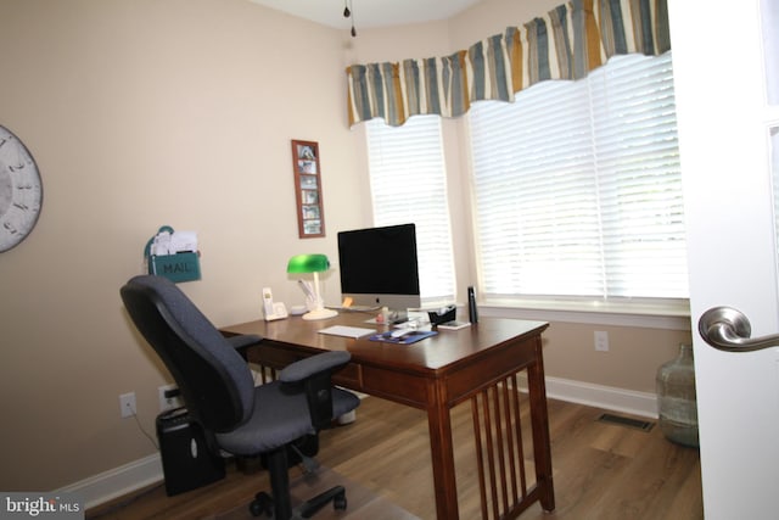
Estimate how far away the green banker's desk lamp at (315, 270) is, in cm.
237.5
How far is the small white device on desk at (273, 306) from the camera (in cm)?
248.6
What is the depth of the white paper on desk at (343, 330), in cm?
195.2
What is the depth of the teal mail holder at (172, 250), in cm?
222.9
